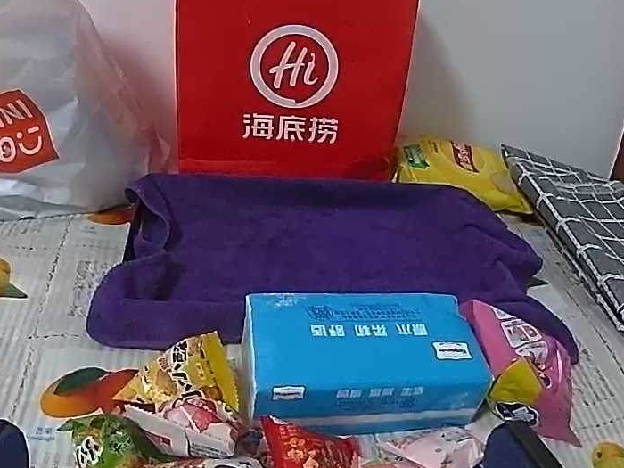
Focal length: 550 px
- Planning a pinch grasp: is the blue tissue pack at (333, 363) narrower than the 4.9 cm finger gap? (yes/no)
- No
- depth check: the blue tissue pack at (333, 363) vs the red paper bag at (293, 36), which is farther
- The red paper bag
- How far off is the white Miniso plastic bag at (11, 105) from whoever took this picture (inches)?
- About 17.8 in
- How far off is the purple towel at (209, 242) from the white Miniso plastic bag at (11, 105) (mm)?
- About 229 mm
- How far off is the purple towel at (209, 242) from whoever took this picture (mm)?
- About 516 mm
